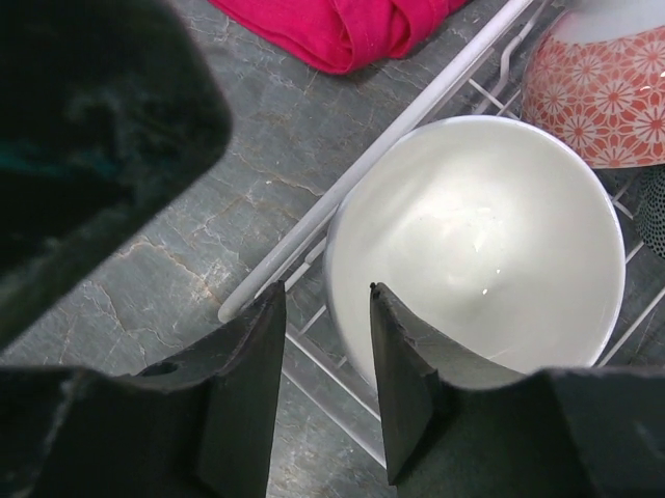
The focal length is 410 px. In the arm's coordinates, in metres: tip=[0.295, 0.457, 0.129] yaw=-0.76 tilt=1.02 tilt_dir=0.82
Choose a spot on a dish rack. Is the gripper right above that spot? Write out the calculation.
Dish rack: at (317, 367)
Where the gripper would land: (327, 296)
Offset right in the image: about -0.007 m
Offset up in the image: about -0.044 m
Image right, in the arm's axes = (cos(yaw), sin(yaw)) = (cos(-0.76), sin(-0.76)) = (0.725, -0.689)
Image up, in the arm's axes = (-sin(yaw), cos(yaw)) = (0.689, 0.725)
Move = offset right * image right + offset up * image up = -0.007 * (0.725, -0.689) + (-0.044) * (0.689, 0.725) = (-0.035, -0.027) m
Target = tip + move = (0.295, 0.457) + (-0.035, -0.027) = (0.260, 0.430) m
Length of the move = sqrt((-0.035)^2 + (-0.027)^2) = 0.044 m
Lined up (within 0.02 m)? 0.044 >= 0.02, so no
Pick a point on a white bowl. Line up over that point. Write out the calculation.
White bowl: at (485, 223)
Where the gripper would land: (327, 296)
Offset right in the image: about 0.071 m
Offset up in the image: about 0.033 m
Image right, in the arm's axes = (cos(yaw), sin(yaw)) = (cos(-0.76), sin(-0.76)) = (0.725, -0.689)
Image up, in the arm's axes = (-sin(yaw), cos(yaw)) = (0.689, 0.725)
Move = offset right * image right + offset up * image up = 0.071 * (0.725, -0.689) + 0.033 * (0.689, 0.725) = (0.074, -0.025) m
Target = tip + move = (0.295, 0.457) + (0.074, -0.025) = (0.369, 0.432) m
Length of the move = sqrt(0.074^2 + (-0.025)^2) = 0.078 m
Lined up to begin with (within 0.02 m)? 0.078 >= 0.02, so no
